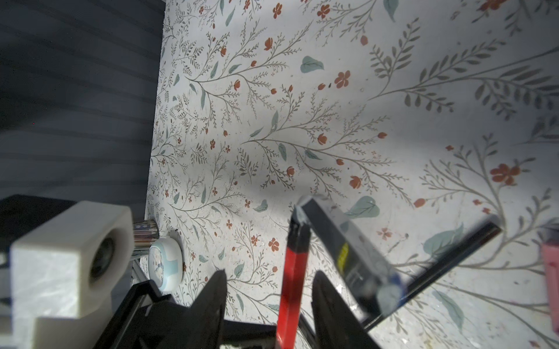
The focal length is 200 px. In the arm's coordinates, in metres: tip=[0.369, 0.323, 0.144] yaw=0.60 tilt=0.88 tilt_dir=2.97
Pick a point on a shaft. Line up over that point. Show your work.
Shaft: pixel (293, 272)
Going straight down, the gripper lands at: (353, 235)
Gap right in the picture ≈ 0.015 m (as if seen from straight overhead; perspective puts the point's pixel left of the landing spot)
Gap up in the picture ≈ 0.007 m (as if seen from straight overhead; perspective puts the point's pixel below the landing spot)
Picture right, in the arm's axes = (cos(yaw), sin(yaw)) = (cos(0.60), sin(0.60)) = (0.825, 0.565)
Picture up, in the arm's axes = (-sin(yaw), cos(yaw)) = (-0.565, 0.825)
Move = gap right × picture right + gap up × picture up = 0.015 × (0.825, 0.565) + 0.007 × (-0.565, 0.825) = (0.008, 0.014) m
New position = tip + move = (0.369, 0.323) + (0.008, 0.014) = (0.377, 0.337) m
Length of the move = √(0.008² + 0.014²) = 0.016 m
Lined up before the move (within 0.02 m)? 0.016 < 0.02, so yes
